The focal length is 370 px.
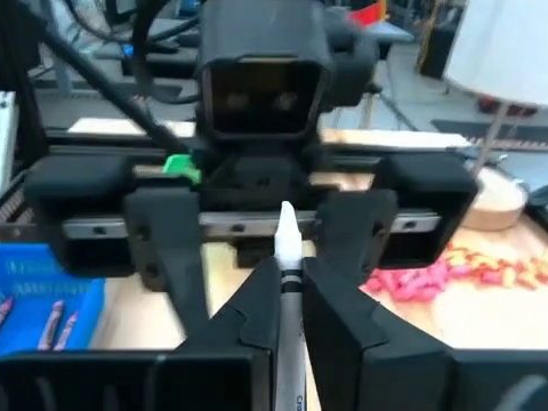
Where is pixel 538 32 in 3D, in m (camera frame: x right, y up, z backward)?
(0.256, 0.168, -0.367)

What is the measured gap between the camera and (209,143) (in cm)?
16.2

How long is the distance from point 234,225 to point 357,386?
10.5 cm

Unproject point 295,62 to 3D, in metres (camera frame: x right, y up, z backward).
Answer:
(0.007, 0.050, -0.129)

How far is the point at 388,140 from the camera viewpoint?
69.0 centimetres

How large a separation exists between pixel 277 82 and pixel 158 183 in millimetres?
64

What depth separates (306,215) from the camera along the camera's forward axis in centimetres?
16.8

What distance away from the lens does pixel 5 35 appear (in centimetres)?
45.2

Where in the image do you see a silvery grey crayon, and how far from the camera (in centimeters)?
[288, 246], 10.8 centimeters

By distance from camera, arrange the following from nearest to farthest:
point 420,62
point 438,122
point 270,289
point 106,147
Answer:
point 270,289, point 106,147, point 438,122, point 420,62

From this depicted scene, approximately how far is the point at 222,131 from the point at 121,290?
267 millimetres

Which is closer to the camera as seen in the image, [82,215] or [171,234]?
[171,234]

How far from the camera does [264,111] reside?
0.15 meters

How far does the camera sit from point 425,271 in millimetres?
409

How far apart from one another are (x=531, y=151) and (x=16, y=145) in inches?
130.31

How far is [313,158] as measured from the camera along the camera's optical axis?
169 mm

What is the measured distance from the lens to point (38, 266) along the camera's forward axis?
32.4 centimetres

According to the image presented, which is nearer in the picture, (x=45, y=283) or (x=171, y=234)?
(x=171, y=234)
